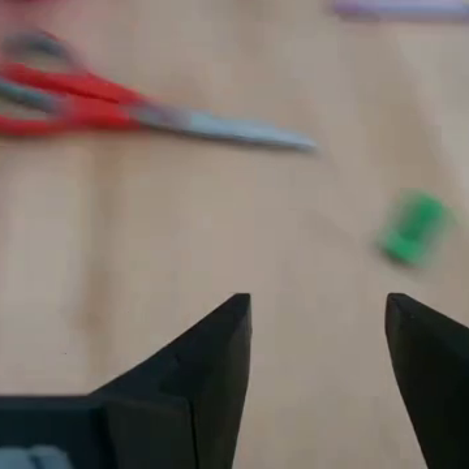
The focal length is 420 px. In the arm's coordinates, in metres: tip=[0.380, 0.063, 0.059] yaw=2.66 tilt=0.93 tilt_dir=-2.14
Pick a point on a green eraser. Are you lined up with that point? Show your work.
Green eraser: pixel (414, 227)
Where the gripper would land if it went straight down: (281, 377)
Error right in the image: about 0.067 m
Error up in the image: about 0.075 m
Image right, in the arm's axes = (cos(yaw), sin(yaw)) = (cos(2.66), sin(2.66)) = (-0.886, 0.463)
Image up, in the arm's axes = (-sin(yaw), cos(yaw)) = (-0.463, -0.886)
Move = error right * image right + error up * image up = 0.067 * (-0.886, 0.463) + 0.075 * (-0.463, -0.886) = (-0.094, -0.035) m
Target = tip + move = (0.380, 0.063) + (-0.094, -0.035) = (0.286, 0.028) m
Distance to move = sqrt((-0.094)^2 + (-0.035)^2) = 0.100 m
Lined up (within 0.02 m)? 0.100 >= 0.02, so no
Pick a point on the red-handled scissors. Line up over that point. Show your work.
Red-handled scissors: pixel (38, 97)
Where the gripper would land if it went straight down: (281, 377)
Error right in the image: about -0.129 m
Error up in the image: about 0.133 m
Image right, in the arm's axes = (cos(yaw), sin(yaw)) = (cos(2.66), sin(2.66)) = (-0.886, 0.463)
Image up, in the arm's axes = (-sin(yaw), cos(yaw)) = (-0.463, -0.886)
Move = error right * image right + error up * image up = -0.129 * (-0.886, 0.463) + 0.133 * (-0.463, -0.886) = (0.053, -0.178) m
Target = tip + move = (0.380, 0.063) + (0.053, -0.178) = (0.433, -0.115) m
Distance to move = sqrt(0.053^2 + (-0.178)^2) = 0.186 m
Lined up before the move (within 0.02 m)? 0.186 >= 0.02, so no
